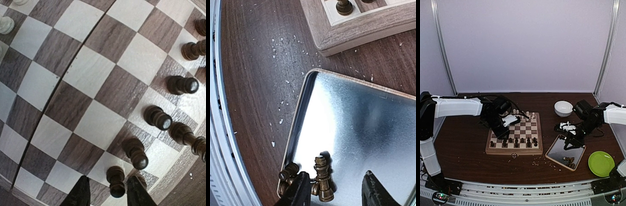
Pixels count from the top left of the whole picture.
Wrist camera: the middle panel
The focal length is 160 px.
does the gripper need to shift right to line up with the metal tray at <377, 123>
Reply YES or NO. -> YES
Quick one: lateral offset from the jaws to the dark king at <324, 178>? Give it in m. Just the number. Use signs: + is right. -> -0.01
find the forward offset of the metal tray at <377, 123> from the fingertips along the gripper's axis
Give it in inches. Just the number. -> 3
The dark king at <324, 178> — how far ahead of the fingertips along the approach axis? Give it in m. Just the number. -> 0.04
